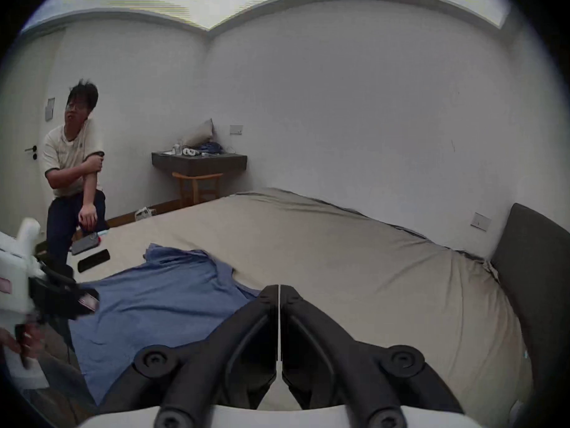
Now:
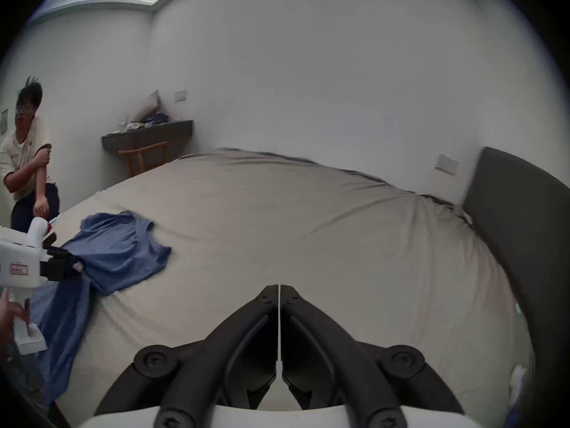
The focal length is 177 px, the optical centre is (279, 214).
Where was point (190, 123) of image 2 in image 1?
[245, 158]
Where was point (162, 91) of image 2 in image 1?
[216, 121]
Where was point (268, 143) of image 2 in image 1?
[321, 190]
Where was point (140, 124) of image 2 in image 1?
[196, 152]
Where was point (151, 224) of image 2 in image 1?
[232, 270]
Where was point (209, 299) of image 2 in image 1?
hidden
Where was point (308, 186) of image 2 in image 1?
[364, 243]
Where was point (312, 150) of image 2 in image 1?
[362, 202]
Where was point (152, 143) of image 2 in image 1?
[207, 173]
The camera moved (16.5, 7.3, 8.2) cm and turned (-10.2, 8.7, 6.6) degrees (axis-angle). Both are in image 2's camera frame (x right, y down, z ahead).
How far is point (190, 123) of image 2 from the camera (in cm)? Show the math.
In image 1: (245, 158)
Lens distortion: too large to triangulate
Depth ~ 132.9 cm
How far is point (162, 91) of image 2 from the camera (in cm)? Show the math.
In image 1: (216, 121)
Lens distortion: too large to triangulate
Depth ~ 128.9 cm
